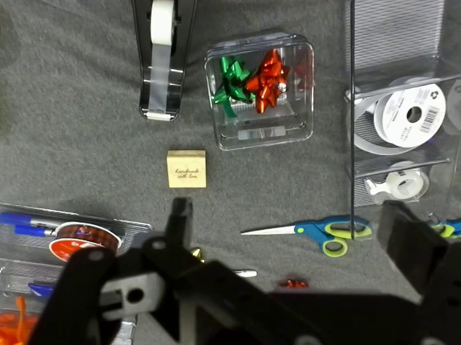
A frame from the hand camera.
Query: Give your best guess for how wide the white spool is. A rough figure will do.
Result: 9 centimetres
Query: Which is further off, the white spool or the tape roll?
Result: The tape roll
